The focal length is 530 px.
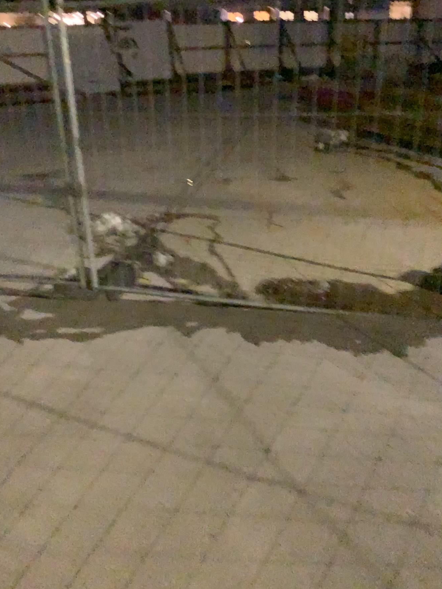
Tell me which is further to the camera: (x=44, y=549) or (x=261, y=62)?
(x=261, y=62)

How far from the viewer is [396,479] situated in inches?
77.3

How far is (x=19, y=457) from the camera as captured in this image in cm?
221

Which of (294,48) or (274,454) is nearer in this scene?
(274,454)

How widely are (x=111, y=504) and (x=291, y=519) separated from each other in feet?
2.10

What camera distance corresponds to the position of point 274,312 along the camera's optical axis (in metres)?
3.33

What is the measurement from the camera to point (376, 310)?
3564 mm

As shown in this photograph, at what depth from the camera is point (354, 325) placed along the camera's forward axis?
10.2 feet

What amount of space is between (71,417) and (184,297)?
4.77 ft

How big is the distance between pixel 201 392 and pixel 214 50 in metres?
1.84

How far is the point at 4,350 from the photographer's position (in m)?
3.14

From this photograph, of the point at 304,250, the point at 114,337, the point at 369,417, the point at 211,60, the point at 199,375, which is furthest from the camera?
the point at 304,250

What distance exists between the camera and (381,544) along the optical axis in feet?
5.59

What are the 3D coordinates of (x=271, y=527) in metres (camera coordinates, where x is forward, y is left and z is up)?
(1.80, -0.17, -0.78)

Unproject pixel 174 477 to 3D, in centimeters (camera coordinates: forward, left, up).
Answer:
(204, 18, -70)

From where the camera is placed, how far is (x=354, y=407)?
2377 mm

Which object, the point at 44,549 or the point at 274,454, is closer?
the point at 44,549

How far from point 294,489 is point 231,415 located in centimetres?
51

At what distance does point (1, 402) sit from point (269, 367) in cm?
133

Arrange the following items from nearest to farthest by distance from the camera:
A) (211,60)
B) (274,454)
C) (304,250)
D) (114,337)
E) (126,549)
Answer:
1. (126,549)
2. (274,454)
3. (211,60)
4. (114,337)
5. (304,250)

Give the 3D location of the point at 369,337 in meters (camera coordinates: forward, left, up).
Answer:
(2.96, -0.82, -0.24)

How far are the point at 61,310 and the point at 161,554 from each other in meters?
2.22

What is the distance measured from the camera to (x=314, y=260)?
4.44m
